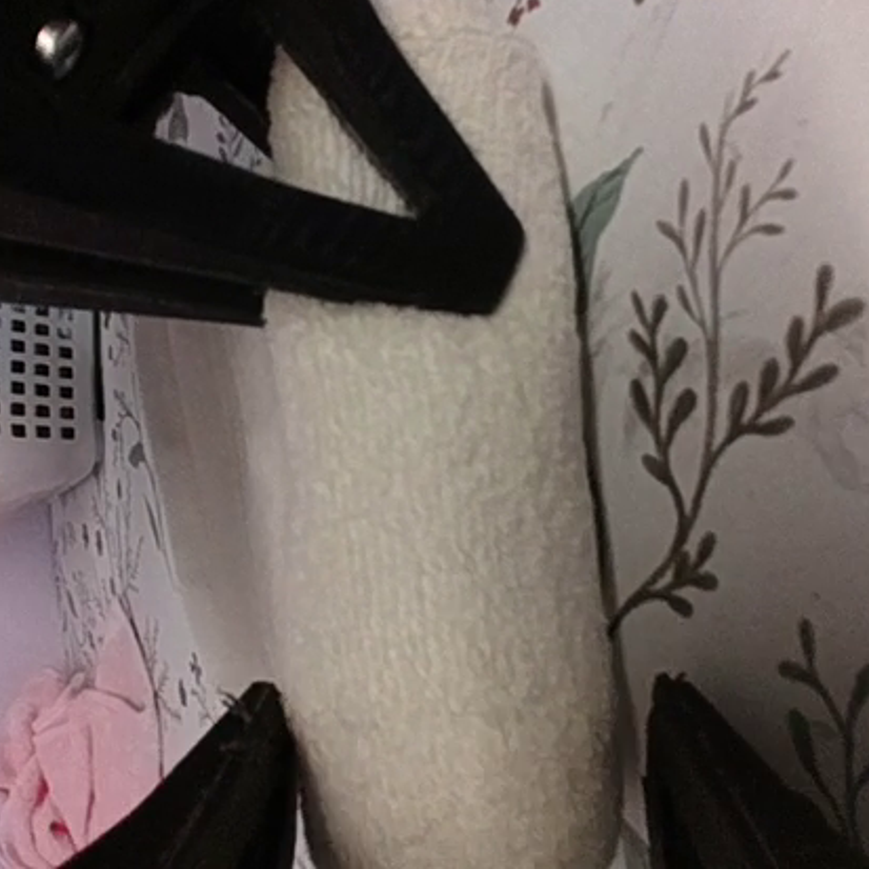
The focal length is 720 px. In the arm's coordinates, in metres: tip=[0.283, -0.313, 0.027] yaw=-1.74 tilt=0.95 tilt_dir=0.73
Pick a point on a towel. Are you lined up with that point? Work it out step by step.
Towel: at (426, 543)
Going straight down, the gripper lands at: (471, 716)
Offset right in the picture: about 0.004 m
Offset up in the picture: about 0.028 m
Picture right, in the arm's axes = (cos(yaw), sin(yaw)) = (cos(-1.74), sin(-1.74)) = (-0.168, -0.986)
Picture up, in the arm's axes = (-sin(yaw), cos(yaw)) = (0.986, -0.168)
Move = offset right * picture right + offset up * picture up = 0.004 * (-0.168, -0.986) + 0.028 * (0.986, -0.168) = (0.027, -0.009) m
Goal = tip + move = (0.283, -0.313) + (0.027, -0.009) = (0.310, -0.322) m
Distance to move = sqrt(0.027^2 + (-0.009)^2) = 0.028 m
Lined up (within 0.02 m)? 0.028 >= 0.02, so no
